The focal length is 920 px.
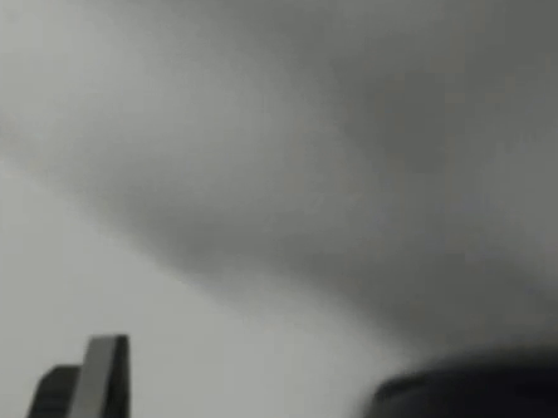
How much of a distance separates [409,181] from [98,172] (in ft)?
0.196

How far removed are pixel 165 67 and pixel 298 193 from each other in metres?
0.037

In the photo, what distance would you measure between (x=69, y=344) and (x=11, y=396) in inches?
1.66

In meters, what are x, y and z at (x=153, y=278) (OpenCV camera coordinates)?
(-0.028, 0.016, 0.205)

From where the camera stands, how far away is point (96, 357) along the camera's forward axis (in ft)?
0.470

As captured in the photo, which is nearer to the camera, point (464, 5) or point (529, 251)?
point (464, 5)

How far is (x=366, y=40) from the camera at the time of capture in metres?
0.146

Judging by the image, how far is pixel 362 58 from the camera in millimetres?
149

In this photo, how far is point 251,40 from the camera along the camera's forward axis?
0.490 ft

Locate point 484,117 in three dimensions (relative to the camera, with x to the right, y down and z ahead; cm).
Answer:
(3.3, -1.5, 15.5)

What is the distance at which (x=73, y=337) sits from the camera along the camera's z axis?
9.08 inches

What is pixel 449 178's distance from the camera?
0.549 feet

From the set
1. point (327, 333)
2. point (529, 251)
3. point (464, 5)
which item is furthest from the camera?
point (327, 333)

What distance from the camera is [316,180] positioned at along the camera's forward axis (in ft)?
0.566

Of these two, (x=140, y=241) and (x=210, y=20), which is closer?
(x=210, y=20)

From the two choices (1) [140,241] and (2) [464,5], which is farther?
(1) [140,241]

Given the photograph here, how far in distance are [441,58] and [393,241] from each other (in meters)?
0.047

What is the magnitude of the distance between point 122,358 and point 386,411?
8.7 cm

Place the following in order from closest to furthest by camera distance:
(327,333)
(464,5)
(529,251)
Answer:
(464,5) < (529,251) < (327,333)

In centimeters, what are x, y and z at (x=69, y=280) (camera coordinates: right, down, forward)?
(-4.9, 1.7, 21.1)

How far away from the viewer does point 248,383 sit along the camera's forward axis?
235mm

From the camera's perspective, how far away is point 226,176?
0.175 metres

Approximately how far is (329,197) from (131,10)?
0.052 metres
